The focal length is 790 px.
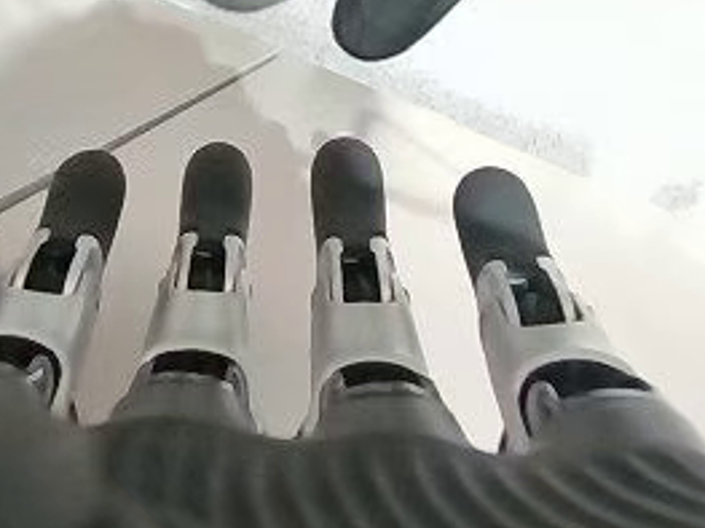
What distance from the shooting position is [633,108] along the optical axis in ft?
1.77

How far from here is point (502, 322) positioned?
0.346ft

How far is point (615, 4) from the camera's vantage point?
52.9 cm

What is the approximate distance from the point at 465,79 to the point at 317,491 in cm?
50.3

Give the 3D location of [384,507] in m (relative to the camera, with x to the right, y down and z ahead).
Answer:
(0.002, 0.019, 0.067)

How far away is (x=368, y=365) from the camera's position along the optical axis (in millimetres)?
99

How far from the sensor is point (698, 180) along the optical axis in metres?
0.55

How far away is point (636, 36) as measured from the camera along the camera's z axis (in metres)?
0.53

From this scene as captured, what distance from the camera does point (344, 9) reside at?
1.689 ft

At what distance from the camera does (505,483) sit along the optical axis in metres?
0.07

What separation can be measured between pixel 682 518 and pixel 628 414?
0.02 meters

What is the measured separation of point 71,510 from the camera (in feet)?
0.19

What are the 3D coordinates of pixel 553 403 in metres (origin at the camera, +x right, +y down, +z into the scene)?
(0.021, 0.014, 0.091)

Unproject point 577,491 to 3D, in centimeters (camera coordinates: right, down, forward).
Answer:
(1.8, 1.9, 7.3)

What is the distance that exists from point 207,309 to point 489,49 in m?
0.47
